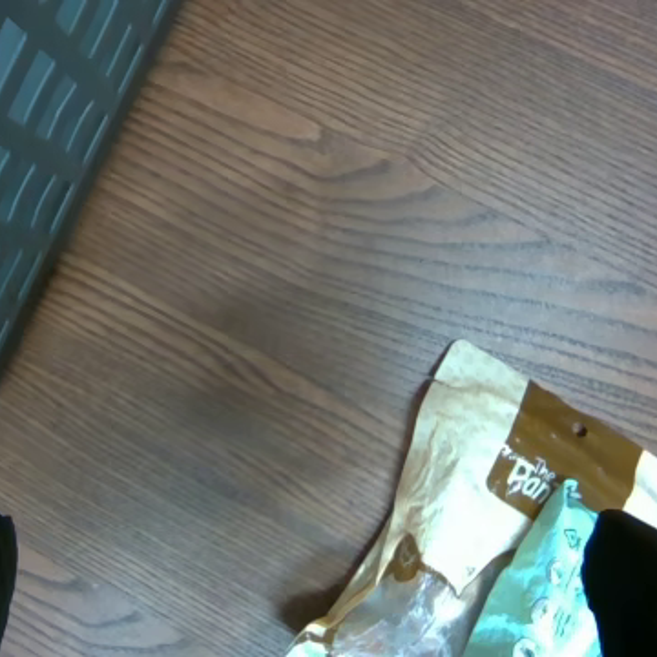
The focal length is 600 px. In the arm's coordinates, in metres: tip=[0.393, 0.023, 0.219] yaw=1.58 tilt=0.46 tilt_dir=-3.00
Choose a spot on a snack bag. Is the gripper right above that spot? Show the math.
Snack bag: pixel (502, 440)
Where the gripper would land: (315, 393)
Error right in the image: about 0.092 m
Error up in the image: about -0.019 m
Image right, in the arm's axes = (cos(yaw), sin(yaw)) = (cos(1.58), sin(1.58)) = (-0.009, 1.000)
Image up, in the arm's axes = (-sin(yaw), cos(yaw)) = (-1.000, -0.009)
Move = error right * image right + error up * image up = 0.092 * (-0.009, 1.000) + (-0.019) * (-1.000, -0.009) = (0.018, 0.092) m
Target = tip + move = (0.393, 0.023) + (0.018, 0.092) = (0.411, 0.115) m
Distance to move = sqrt(0.018^2 + 0.092^2) = 0.094 m
Lined up (within 0.02 m)? 0.094 >= 0.02, so no
